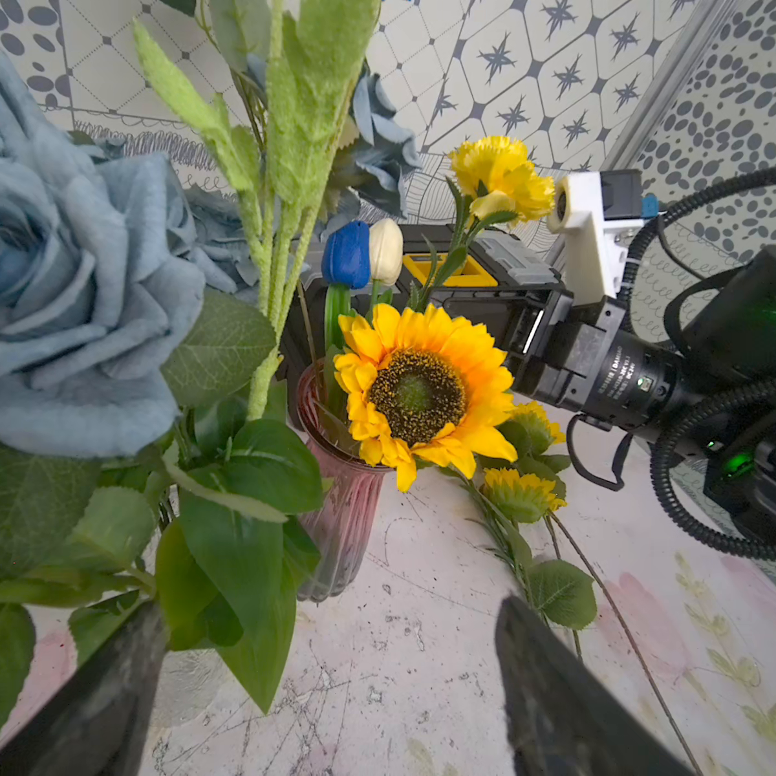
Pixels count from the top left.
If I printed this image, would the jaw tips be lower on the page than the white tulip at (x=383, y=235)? yes
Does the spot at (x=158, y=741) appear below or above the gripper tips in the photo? below
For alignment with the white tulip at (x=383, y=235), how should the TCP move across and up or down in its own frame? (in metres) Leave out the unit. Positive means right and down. +0.039, -0.031
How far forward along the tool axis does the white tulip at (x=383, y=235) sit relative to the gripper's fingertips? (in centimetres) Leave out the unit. 26.3
